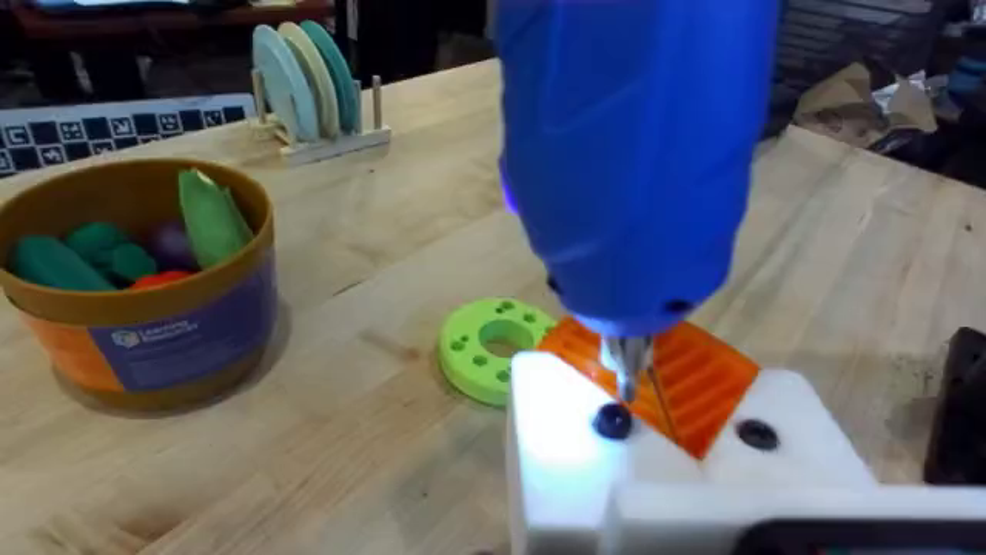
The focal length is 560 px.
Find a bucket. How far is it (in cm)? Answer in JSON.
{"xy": [151, 349], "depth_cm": 28.7}
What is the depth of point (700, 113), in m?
0.085
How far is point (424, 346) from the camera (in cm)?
39.4
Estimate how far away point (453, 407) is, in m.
0.354
